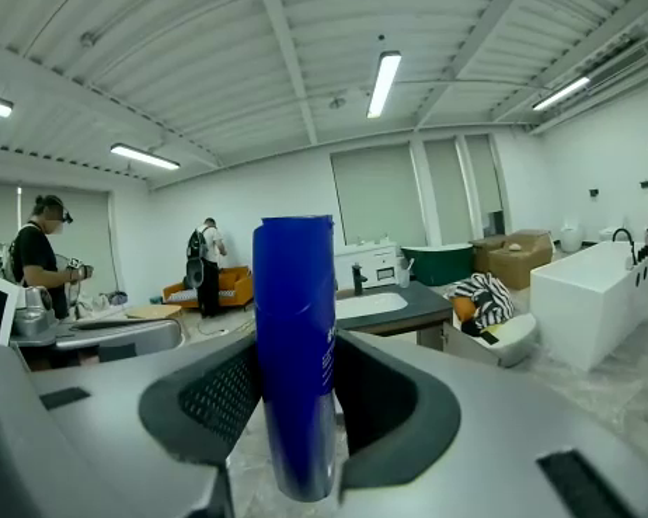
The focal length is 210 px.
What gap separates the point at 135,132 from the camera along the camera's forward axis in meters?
1.816

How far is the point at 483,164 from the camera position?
341.3cm

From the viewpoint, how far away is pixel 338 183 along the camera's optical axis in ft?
11.975

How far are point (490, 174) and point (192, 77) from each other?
197.47 inches

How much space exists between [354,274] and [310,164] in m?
2.906

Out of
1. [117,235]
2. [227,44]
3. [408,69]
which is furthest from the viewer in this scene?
[117,235]

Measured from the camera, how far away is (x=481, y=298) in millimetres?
1607

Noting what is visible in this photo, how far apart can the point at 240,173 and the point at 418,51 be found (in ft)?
11.214

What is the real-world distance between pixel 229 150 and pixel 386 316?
3640mm

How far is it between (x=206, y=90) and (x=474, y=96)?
3849mm

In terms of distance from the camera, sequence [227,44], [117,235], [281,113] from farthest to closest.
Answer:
[117,235] → [281,113] → [227,44]

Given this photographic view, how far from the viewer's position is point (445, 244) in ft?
12.021

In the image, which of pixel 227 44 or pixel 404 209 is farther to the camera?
pixel 404 209

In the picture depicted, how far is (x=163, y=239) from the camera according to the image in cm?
382.1

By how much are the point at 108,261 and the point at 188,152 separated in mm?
2692

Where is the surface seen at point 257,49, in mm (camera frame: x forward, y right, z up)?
(1260, -549, 1813)

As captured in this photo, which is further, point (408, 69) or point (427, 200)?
point (427, 200)

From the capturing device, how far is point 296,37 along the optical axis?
1.207 metres

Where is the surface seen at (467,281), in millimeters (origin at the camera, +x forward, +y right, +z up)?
(1786, 1318, -232)

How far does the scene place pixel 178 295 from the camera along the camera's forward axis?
3303mm

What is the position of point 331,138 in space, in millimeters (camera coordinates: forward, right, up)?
(3260, 163, 2052)

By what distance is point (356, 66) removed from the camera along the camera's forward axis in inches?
67.74

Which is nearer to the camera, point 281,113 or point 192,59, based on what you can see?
point 192,59
